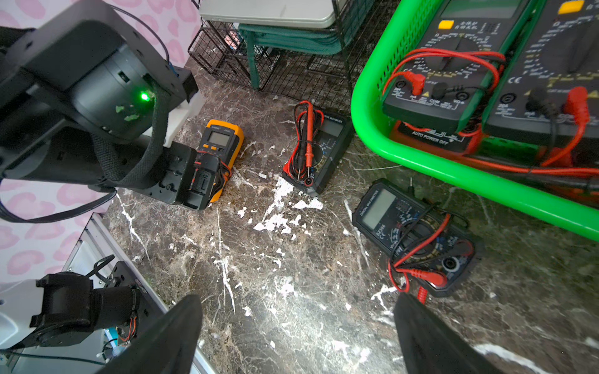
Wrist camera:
To slide the orange multimeter at (221, 142) until it touches the black multimeter at (471, 25), which way, right or left, must the orange multimeter at (221, 142) be pushed as seen in the image?
Answer: right
With image rows numbered from the top starting at zero, is the row number of the orange multimeter at (221, 142) smaller than that of the black multimeter at (471, 25)?
Answer: no
Supposing the image were spun a quarter turn four times, would the orange multimeter at (221, 142) lie to the right or left of the black multimeter at (471, 25)?
Answer: left
If the picture were mirrored top-to-bottom, would the orange multimeter at (221, 142) then sit nearer the bottom edge than the black multimeter at (471, 25)?
Answer: no
Does the black multimeter at (471, 25) fall short of being as far from the camera as the orange multimeter at (221, 142)?
Answer: yes
